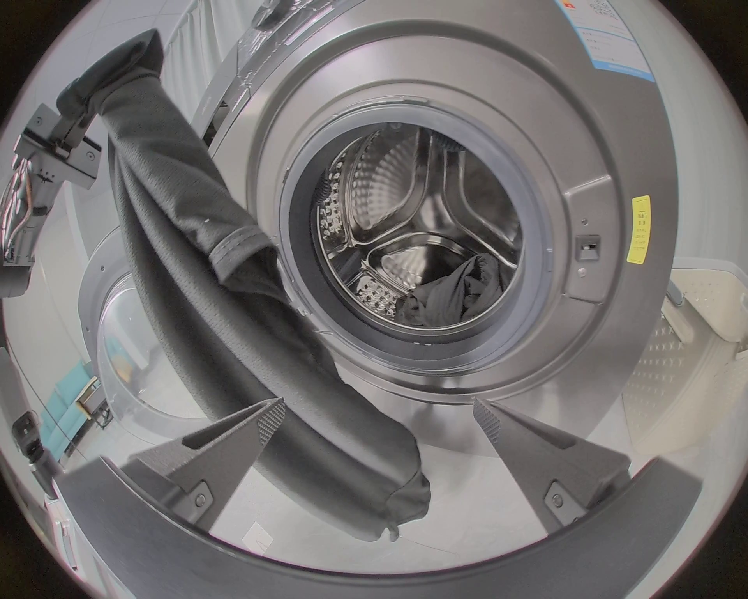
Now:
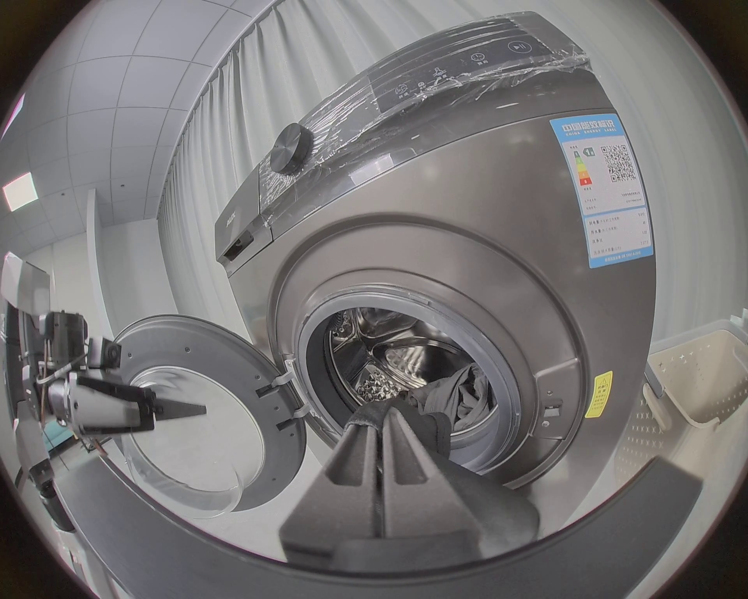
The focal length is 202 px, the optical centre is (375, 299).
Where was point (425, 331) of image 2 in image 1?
[423, 226]
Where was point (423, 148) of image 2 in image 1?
out of view
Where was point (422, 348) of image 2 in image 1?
[421, 249]
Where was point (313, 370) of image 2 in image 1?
[298, 251]
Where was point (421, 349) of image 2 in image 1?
[419, 251]
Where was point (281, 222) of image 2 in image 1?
[260, 75]
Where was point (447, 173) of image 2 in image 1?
out of view
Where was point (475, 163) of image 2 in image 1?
out of view
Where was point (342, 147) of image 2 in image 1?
out of view
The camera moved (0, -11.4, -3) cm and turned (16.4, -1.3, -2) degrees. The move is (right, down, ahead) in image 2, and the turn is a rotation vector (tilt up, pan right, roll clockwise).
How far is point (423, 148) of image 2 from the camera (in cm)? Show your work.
Match in image 1: out of view, so can't triangulate
Depth by eye ≈ 13.5 cm
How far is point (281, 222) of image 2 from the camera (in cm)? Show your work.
Match in image 1: (260, 75)
Lens distortion: too large to triangulate
Depth by eye ≈ 23.3 cm
